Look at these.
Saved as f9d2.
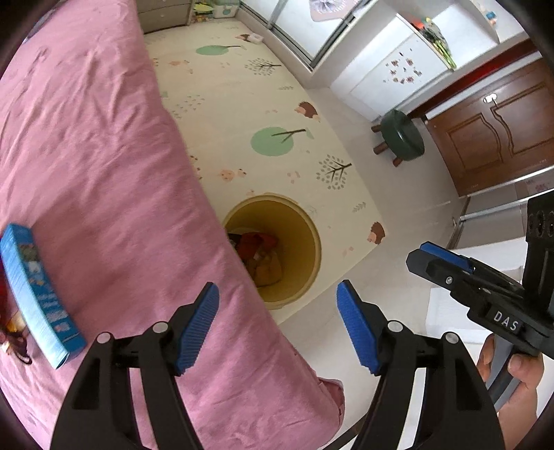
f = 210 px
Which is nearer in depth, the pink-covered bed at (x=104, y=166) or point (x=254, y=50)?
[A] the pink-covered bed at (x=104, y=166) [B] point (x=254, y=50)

[A]

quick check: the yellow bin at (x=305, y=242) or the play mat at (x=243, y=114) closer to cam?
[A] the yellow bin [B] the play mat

[A]

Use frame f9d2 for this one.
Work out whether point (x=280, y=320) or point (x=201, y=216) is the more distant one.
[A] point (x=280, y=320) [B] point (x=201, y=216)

[A]

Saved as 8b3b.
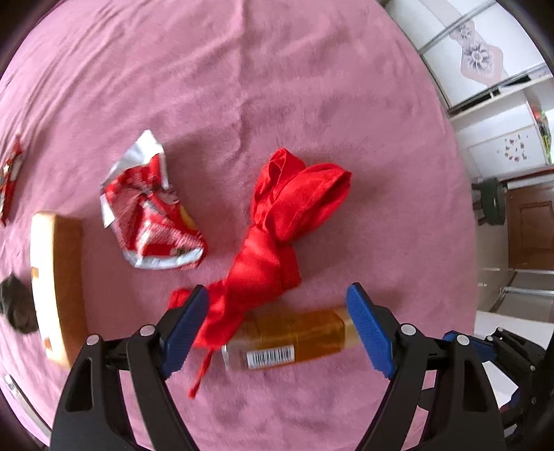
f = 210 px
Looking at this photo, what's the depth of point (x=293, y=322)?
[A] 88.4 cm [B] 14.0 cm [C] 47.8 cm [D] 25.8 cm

[B]

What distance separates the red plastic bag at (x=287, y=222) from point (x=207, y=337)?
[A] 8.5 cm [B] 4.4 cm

[A]

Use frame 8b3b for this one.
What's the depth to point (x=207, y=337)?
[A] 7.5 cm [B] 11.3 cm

[B]

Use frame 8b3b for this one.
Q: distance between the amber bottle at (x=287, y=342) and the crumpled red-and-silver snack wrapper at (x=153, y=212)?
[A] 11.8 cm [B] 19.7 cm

[A]

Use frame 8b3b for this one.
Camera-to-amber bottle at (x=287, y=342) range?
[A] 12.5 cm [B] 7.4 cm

[A]

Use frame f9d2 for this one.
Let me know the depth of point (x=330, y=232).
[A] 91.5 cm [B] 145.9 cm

[A]

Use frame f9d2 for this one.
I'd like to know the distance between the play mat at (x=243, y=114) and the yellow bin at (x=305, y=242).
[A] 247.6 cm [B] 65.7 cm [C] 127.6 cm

[B]

